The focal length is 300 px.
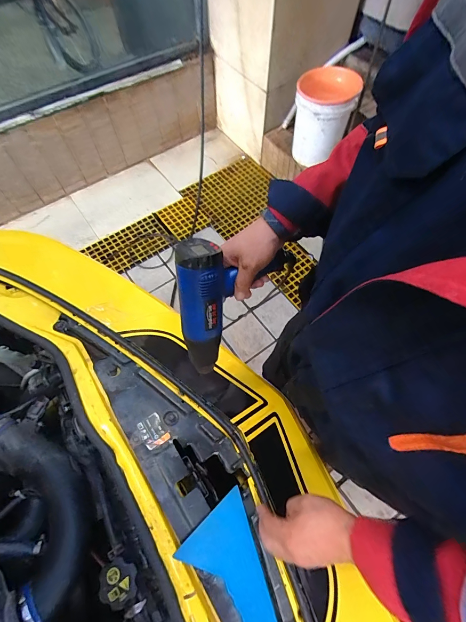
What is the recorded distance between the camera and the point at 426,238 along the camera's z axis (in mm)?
201

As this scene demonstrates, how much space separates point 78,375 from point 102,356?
2.42 inches

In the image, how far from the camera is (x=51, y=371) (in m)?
0.68

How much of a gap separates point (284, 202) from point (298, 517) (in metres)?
0.44

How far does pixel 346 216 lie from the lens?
0.902 ft

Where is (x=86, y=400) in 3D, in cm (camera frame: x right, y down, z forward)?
(-28.9, 17.7, 59.3)

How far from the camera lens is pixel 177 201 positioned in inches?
78.08

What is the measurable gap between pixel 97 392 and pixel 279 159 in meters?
1.77

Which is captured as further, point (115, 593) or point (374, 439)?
point (115, 593)

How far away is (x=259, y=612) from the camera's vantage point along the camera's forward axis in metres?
0.47

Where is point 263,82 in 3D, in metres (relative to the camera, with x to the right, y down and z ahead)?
(0.165, -1.245, 1.647)

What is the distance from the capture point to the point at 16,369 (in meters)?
0.87

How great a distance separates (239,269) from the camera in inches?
18.21

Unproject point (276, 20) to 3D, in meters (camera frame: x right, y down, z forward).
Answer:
(0.202, -1.354, 1.404)

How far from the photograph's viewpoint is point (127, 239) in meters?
1.89

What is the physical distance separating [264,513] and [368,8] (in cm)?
227.9

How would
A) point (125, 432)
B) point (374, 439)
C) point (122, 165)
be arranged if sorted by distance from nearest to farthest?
point (374, 439) < point (125, 432) < point (122, 165)

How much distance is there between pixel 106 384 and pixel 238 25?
188.5cm

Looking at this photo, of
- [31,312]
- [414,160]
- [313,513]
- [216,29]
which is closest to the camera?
[414,160]

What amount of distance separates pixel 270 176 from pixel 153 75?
0.88 metres

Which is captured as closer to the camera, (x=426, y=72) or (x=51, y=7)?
(x=426, y=72)

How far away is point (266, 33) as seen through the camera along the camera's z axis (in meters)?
1.45

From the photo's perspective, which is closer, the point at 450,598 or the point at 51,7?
the point at 450,598
